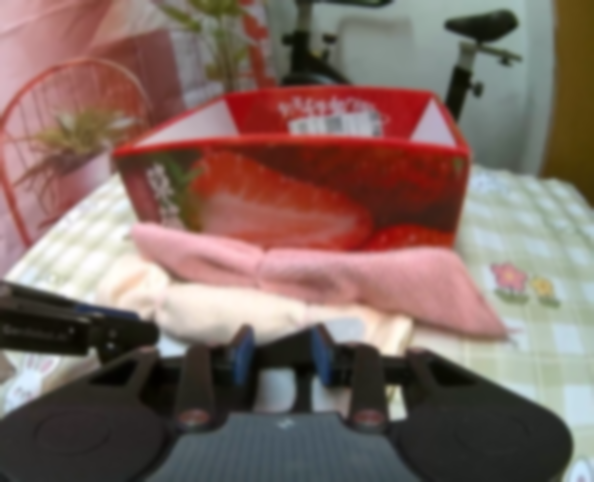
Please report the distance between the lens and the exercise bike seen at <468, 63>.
67.0 cm, roughly.
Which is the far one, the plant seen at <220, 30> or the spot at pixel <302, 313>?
The plant seen at <220, 30>, by depth.
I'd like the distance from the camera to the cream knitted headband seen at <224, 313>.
It's roughly 20.1 cm from the lens.
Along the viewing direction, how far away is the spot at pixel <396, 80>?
The depth is 107.3 cm.
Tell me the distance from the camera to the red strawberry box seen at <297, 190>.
The camera is 20.5 cm from the red strawberry box seen at <297, 190>.
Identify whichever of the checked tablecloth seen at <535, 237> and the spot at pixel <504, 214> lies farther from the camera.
The spot at pixel <504, 214> is farther.
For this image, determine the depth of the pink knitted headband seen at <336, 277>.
19.4 cm.
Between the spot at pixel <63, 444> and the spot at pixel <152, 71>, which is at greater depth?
The spot at pixel <152, 71>.
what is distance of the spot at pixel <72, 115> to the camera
Estimated at 47.2 cm.
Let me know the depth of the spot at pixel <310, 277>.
It's about 20.5 cm away.
